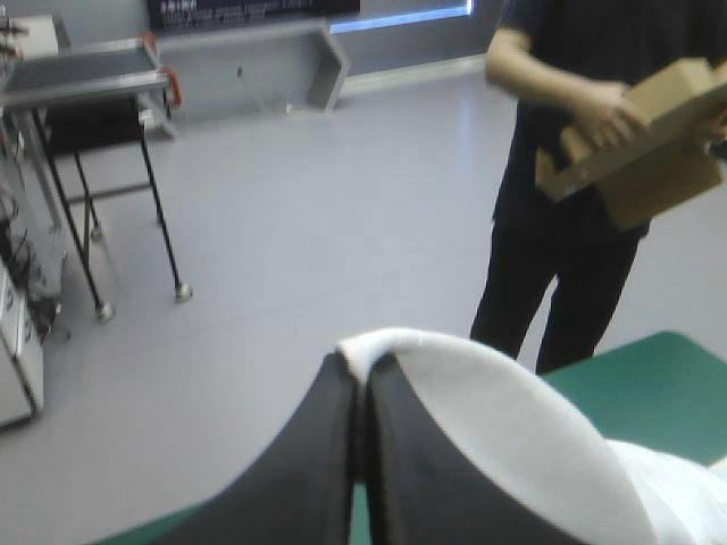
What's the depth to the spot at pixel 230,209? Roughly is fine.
That's 348 cm.

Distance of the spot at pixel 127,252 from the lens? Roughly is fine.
Maybe 309 cm.

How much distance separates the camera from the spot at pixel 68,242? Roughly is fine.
It's about 313 cm away.

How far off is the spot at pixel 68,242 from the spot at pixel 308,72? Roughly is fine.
I'd say 273 cm.

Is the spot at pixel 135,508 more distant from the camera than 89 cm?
yep

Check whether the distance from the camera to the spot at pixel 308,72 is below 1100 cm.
yep

